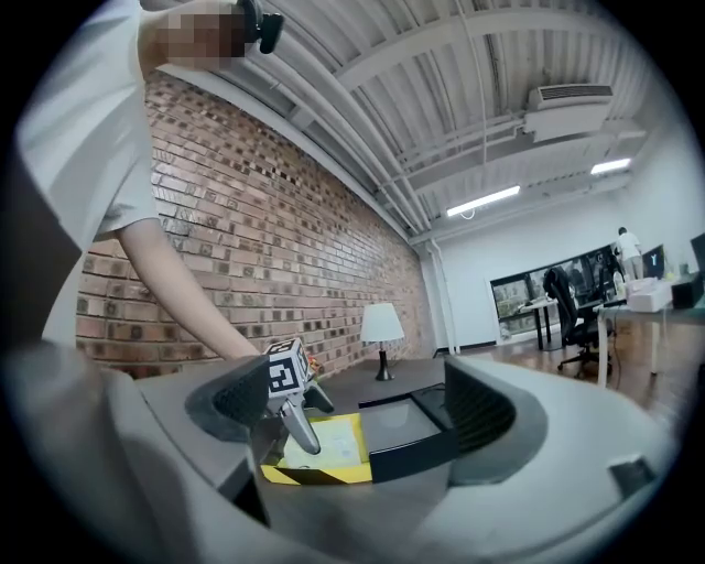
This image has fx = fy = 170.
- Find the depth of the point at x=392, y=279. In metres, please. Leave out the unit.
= 2.000
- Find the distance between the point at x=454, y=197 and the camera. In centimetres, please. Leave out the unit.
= 264.5
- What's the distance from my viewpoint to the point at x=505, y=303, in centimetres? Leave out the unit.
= 272.5
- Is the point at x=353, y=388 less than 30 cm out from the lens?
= Nope.
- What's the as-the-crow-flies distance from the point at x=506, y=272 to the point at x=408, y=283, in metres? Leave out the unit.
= 2.268
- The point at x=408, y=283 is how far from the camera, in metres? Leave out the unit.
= 2.531
